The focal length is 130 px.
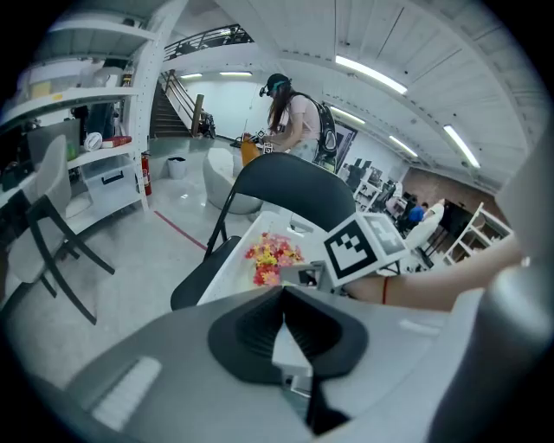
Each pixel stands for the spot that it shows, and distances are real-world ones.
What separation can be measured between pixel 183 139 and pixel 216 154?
3.076 metres

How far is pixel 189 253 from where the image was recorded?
81.6 cm

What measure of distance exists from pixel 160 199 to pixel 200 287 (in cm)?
137.8

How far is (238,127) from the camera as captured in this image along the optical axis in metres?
3.639

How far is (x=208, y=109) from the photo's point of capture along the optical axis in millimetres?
3411

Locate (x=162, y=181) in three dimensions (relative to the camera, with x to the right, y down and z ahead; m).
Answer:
(-1.584, -0.541, 1.348)

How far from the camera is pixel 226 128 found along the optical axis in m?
3.704

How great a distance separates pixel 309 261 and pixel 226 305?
406mm

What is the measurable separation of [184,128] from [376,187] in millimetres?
5615

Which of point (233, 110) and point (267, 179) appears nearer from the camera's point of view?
point (267, 179)

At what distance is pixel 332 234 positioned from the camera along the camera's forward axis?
0.515ft

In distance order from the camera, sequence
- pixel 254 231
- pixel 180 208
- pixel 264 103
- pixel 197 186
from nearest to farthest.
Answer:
1. pixel 254 231
2. pixel 180 208
3. pixel 197 186
4. pixel 264 103

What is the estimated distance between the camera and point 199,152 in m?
2.489

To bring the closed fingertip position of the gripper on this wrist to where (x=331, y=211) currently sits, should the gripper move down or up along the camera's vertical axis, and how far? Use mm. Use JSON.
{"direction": "up", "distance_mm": 87}

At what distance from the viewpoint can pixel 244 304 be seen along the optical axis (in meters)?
0.076

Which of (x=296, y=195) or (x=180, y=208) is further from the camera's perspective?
(x=180, y=208)

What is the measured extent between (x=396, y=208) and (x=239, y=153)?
5.864m

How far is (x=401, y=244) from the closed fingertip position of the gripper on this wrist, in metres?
0.137

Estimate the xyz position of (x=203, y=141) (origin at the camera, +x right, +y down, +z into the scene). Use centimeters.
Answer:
(-227.0, -237.0, 316.5)

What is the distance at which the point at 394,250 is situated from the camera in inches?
4.40

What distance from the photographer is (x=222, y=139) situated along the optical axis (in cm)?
378.8

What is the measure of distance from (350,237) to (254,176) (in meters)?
0.387

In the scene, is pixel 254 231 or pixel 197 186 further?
pixel 197 186

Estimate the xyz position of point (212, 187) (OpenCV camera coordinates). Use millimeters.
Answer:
(-668, -336, 1170)

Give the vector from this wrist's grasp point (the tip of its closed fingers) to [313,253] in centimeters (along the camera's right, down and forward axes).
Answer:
(10.5, 5.8, 32.2)

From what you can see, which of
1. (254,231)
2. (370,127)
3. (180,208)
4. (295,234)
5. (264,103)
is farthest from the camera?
(370,127)

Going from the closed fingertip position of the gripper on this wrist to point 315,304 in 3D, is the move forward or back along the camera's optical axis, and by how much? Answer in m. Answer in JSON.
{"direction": "back", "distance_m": 0.035}
